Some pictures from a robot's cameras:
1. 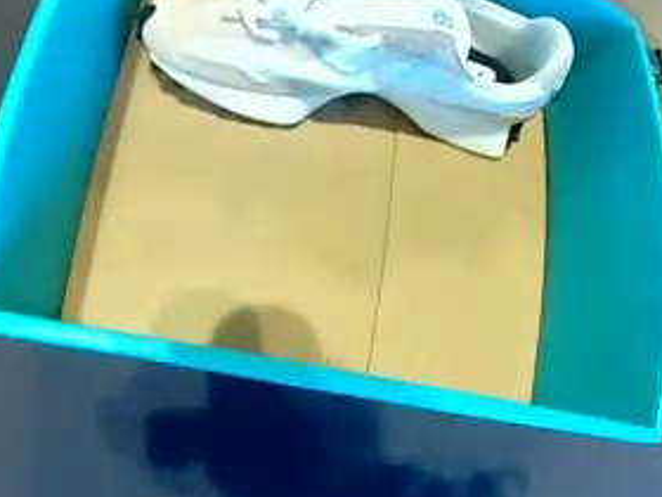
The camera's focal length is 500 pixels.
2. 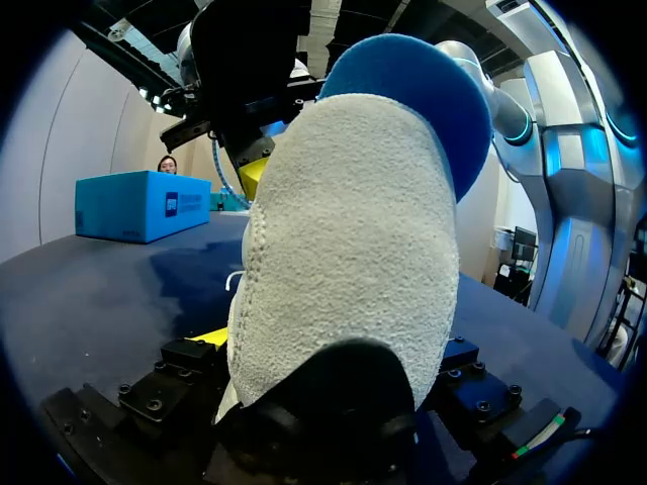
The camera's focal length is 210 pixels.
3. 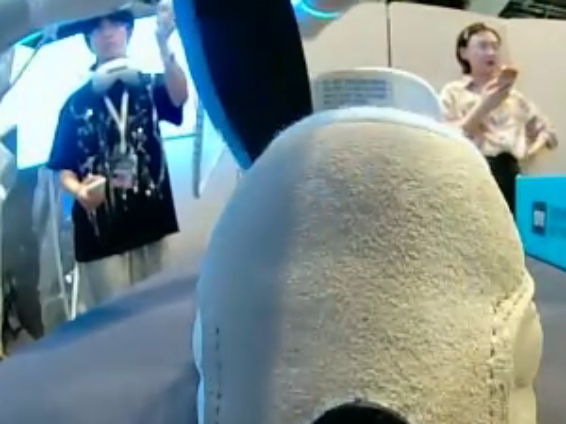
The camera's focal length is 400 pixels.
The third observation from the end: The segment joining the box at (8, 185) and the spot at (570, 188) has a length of 39.0 centimeters.
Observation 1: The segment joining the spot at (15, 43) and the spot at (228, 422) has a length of 33.6 centimeters.
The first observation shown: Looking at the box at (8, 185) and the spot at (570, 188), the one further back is the spot at (570, 188).
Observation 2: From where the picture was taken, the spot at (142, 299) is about 14.6 centimeters away.
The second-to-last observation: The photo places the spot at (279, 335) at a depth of 4.5 centimeters.
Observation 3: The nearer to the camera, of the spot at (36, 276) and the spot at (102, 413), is the spot at (102, 413).
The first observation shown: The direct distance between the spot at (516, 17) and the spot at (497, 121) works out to 8.2 centimeters.
